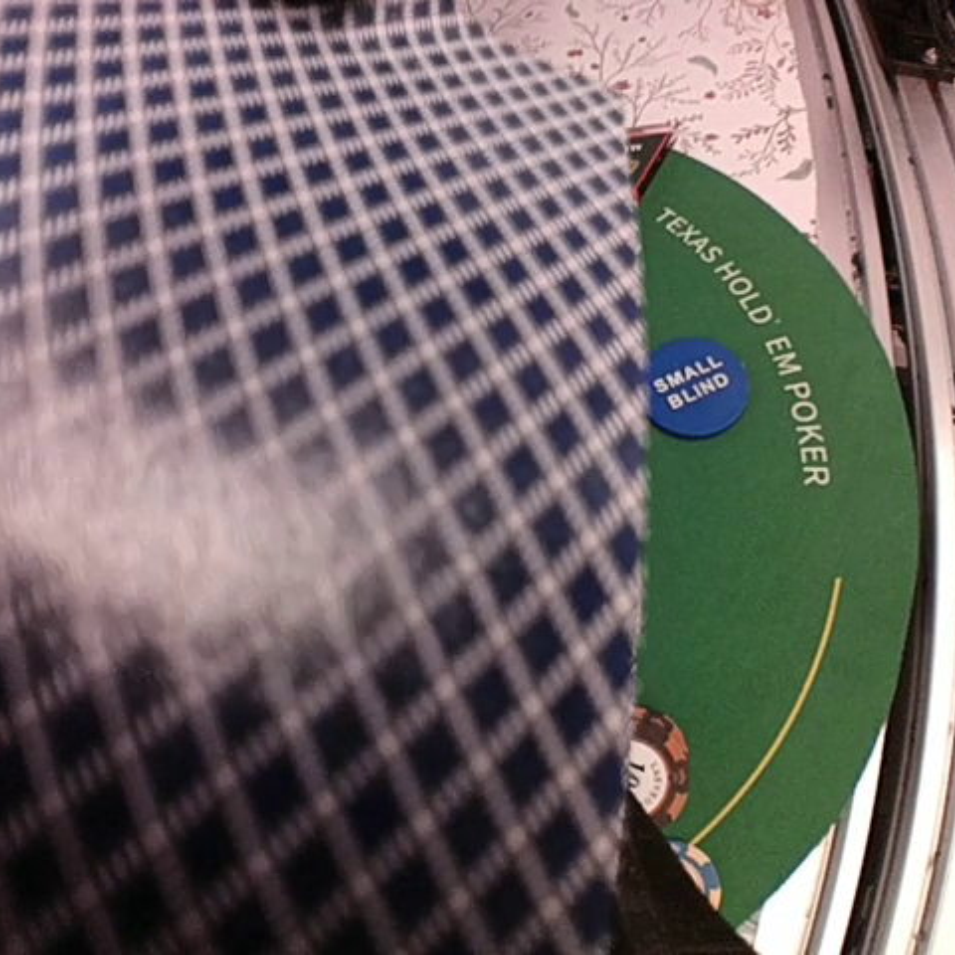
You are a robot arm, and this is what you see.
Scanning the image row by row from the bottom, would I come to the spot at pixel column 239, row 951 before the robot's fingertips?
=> yes
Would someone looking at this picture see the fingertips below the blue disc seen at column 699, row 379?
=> yes
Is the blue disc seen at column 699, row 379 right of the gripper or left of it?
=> right
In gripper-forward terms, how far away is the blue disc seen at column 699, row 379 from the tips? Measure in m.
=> 0.199
